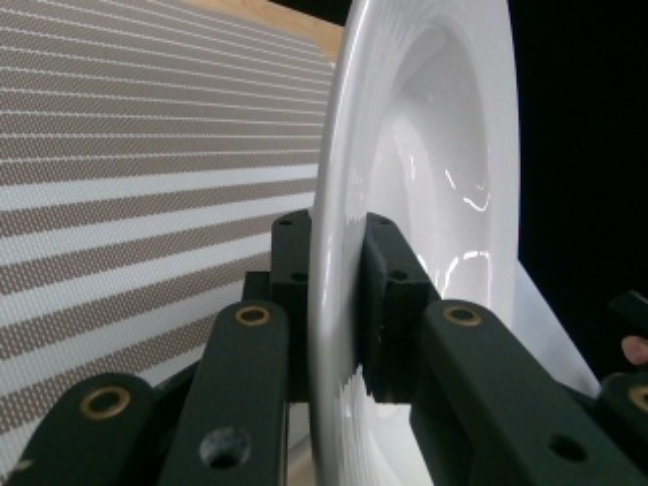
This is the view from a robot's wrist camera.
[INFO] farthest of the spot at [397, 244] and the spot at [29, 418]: the spot at [29, 418]
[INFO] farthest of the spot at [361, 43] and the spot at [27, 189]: the spot at [27, 189]
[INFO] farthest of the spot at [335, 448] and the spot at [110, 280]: the spot at [110, 280]
